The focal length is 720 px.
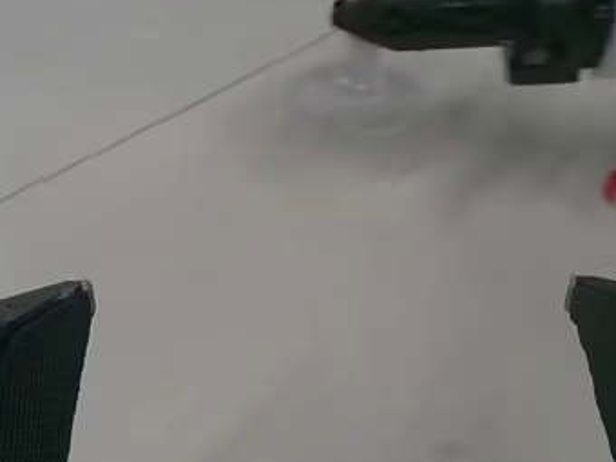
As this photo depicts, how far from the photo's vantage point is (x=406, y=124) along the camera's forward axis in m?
0.369

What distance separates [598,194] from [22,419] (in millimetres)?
303

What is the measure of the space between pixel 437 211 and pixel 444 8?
0.085 meters

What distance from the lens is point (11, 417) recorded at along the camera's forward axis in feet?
0.230

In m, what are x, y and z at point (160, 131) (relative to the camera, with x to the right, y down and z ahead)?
(-0.075, -0.050, 0.359)

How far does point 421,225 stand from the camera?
0.305m

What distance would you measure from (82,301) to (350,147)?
26.7cm

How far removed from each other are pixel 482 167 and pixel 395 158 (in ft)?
0.134

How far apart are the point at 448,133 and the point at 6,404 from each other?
31.9cm

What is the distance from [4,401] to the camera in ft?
0.226

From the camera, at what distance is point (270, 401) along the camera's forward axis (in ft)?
0.748

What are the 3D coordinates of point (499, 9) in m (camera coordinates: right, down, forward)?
(0.073, -0.084, 0.276)

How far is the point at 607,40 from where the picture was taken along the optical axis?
0.270m

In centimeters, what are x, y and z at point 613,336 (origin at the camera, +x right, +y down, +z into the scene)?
(3.9, 1.3, 9.2)

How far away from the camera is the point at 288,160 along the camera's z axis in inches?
13.48

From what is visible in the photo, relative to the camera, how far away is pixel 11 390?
0.071m

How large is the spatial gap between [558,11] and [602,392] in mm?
209

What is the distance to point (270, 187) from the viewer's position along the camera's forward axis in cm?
32.4
